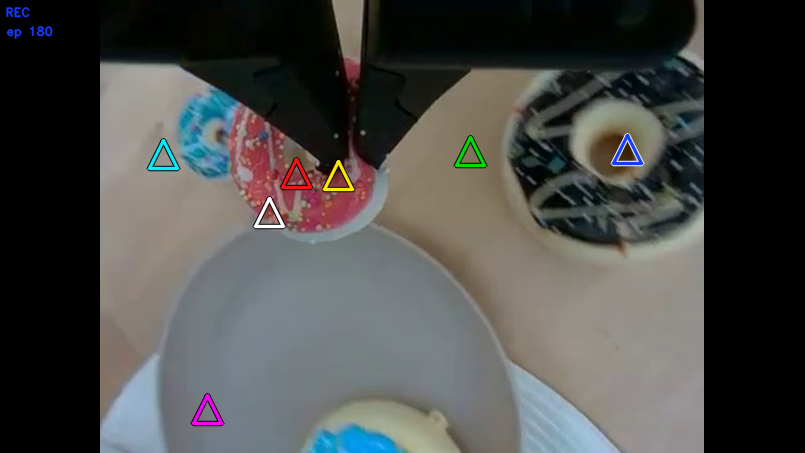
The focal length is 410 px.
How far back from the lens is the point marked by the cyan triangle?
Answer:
246 mm
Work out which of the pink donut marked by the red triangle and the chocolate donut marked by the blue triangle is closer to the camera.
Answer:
the pink donut
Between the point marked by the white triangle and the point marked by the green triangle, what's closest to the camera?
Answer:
the point marked by the white triangle
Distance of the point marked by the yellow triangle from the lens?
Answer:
101 mm
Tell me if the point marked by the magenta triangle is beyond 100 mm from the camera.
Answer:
yep
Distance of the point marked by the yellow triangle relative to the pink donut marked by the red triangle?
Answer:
12 mm
